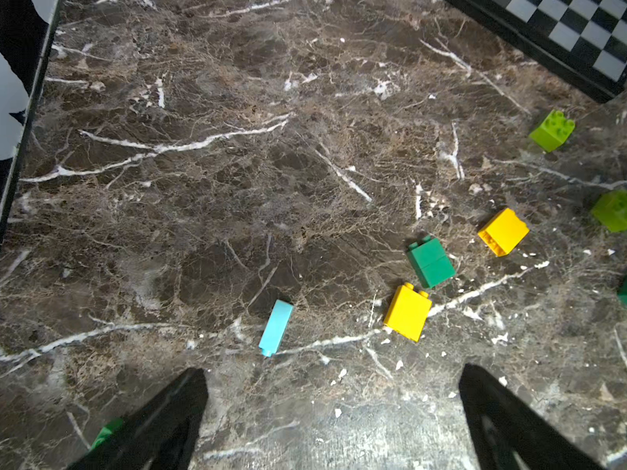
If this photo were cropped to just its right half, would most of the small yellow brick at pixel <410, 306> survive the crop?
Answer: yes
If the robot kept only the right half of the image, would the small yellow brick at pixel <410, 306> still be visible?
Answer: yes
